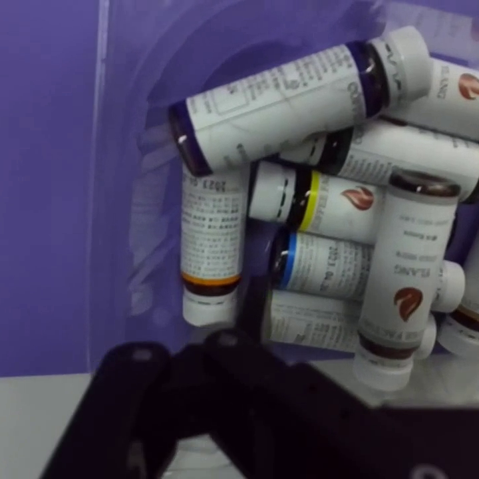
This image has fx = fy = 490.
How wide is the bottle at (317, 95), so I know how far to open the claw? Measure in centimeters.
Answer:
Approx. 2.2 centimeters.
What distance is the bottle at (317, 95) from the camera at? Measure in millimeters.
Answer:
Approx. 141 millimeters.
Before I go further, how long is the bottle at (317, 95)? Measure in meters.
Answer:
Approx. 0.079 meters.
